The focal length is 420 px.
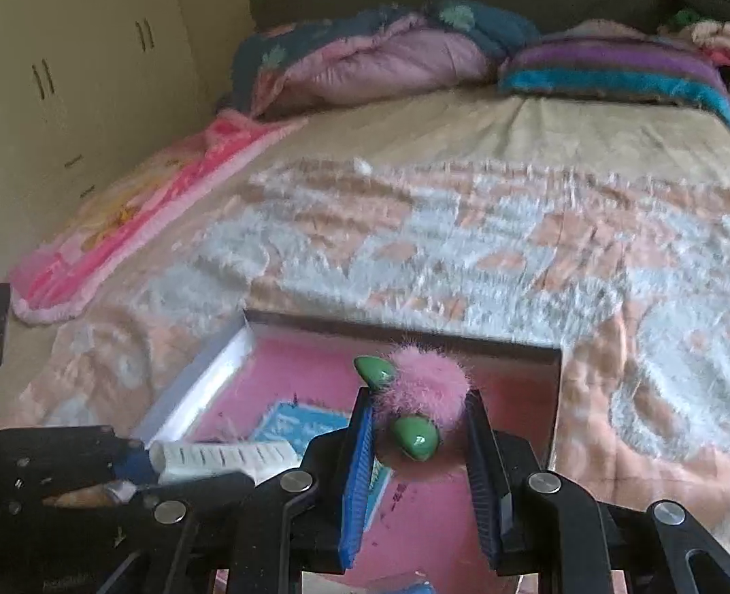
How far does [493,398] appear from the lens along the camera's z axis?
0.953 feet

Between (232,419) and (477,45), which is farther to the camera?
(477,45)

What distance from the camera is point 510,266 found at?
1.366 feet

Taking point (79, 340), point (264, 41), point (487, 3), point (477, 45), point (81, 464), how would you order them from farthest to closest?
1. point (487, 3)
2. point (264, 41)
3. point (477, 45)
4. point (79, 340)
5. point (81, 464)

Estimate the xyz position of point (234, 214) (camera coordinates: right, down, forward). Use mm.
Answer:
(-234, -145, 707)

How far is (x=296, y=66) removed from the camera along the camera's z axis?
113.7 cm

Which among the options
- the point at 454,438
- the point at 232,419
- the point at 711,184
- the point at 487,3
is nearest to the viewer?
the point at 454,438

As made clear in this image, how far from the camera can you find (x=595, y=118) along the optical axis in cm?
73.2

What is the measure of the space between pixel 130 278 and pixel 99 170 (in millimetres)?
1998

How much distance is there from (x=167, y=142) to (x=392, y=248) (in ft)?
8.543

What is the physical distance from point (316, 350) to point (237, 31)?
2.651 metres

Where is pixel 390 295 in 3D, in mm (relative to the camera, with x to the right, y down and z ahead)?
(26, -2, 424)

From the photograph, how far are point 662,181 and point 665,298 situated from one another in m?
0.244

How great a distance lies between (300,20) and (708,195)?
2.151 meters

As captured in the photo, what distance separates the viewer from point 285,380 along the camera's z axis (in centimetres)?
36.5

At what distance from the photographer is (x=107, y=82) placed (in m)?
1.943

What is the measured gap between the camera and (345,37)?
44.10 inches

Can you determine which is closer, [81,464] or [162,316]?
[81,464]

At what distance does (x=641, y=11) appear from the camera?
113.6cm

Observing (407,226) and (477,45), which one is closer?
(407,226)

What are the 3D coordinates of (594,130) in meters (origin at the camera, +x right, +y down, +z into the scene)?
(0.441, -0.332, 0.684)

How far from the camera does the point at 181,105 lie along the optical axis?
2497 millimetres

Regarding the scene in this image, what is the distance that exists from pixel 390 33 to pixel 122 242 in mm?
987
